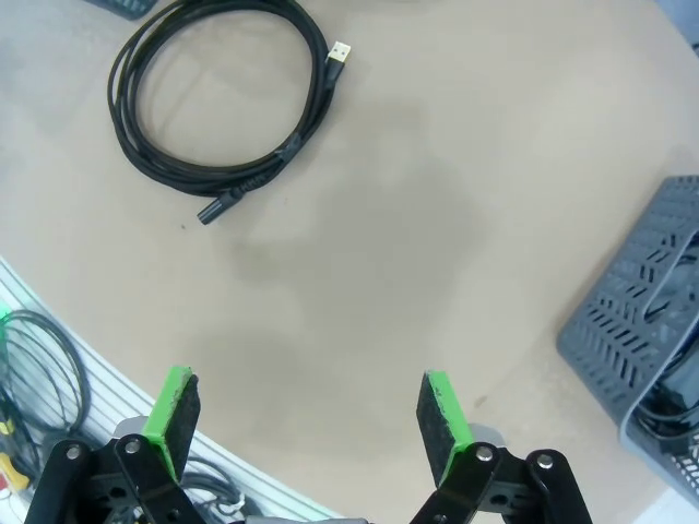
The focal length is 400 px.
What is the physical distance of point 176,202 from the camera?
0.290 m

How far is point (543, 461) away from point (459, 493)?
2.7 cm

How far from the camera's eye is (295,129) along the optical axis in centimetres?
26.4

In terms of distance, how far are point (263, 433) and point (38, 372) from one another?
1.565 feet

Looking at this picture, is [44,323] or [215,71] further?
[44,323]

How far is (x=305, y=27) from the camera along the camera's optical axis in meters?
0.246

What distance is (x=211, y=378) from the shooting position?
32.5 cm

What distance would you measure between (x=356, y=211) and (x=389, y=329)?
0.311ft

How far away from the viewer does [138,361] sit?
1.067 feet

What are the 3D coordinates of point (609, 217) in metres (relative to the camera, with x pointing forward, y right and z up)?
(0.279, 0.216, 0.045)

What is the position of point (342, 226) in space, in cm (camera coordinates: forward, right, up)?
(29.0, -0.5, 3.3)

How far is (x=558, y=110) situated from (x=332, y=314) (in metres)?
0.240

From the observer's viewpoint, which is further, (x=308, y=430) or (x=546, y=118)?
(x=308, y=430)

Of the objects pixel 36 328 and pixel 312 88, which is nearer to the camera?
pixel 312 88

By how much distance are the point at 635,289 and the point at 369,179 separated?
0.706 feet

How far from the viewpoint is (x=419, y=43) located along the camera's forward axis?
255 millimetres

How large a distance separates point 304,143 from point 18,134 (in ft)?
0.980

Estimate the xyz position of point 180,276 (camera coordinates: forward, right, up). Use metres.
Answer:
(0.304, -0.137, -0.004)

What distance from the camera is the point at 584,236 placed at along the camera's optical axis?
0.284m

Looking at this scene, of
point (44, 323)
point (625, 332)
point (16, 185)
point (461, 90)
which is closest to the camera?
point (625, 332)

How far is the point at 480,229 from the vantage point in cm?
28.7

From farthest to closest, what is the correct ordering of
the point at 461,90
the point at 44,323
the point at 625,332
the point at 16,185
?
the point at 44,323 > the point at 16,185 > the point at 461,90 > the point at 625,332

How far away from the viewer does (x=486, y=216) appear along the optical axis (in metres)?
0.284
